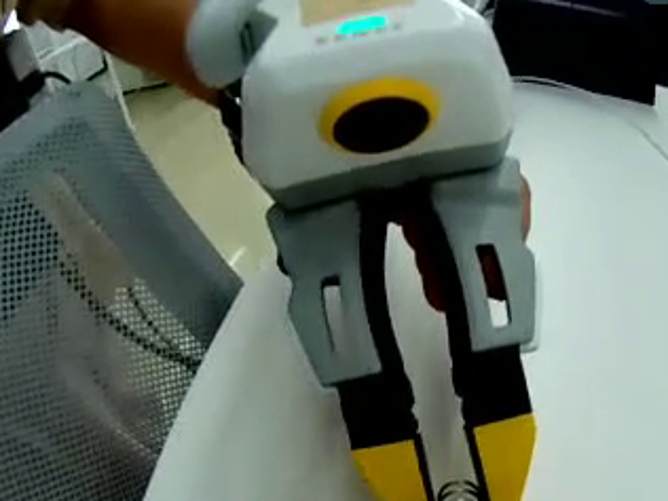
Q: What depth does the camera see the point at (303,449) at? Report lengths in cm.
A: 18.7 cm
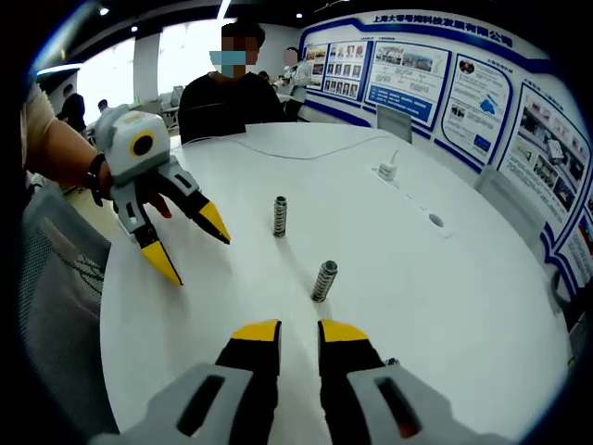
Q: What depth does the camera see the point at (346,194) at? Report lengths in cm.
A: 36.1 cm
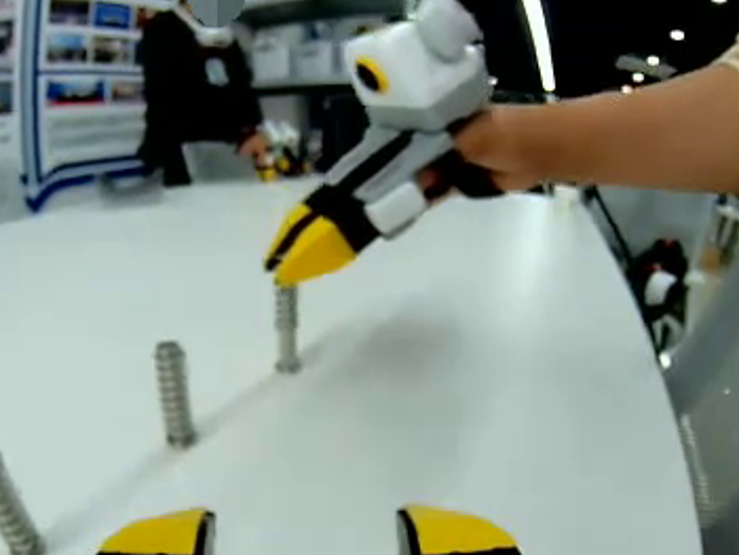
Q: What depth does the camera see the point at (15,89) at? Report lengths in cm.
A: 146.5 cm
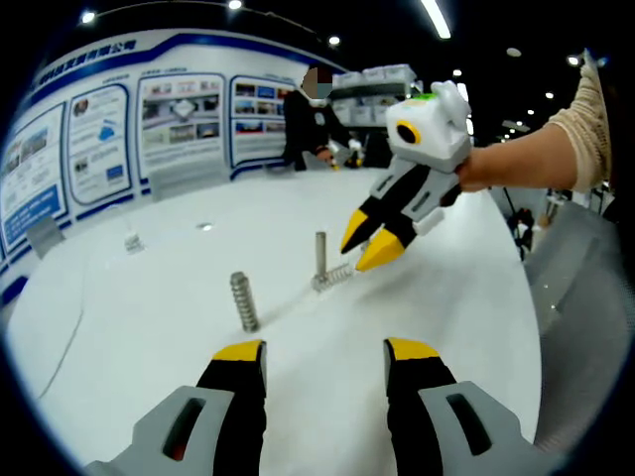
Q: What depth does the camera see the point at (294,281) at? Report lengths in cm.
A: 24.2 cm
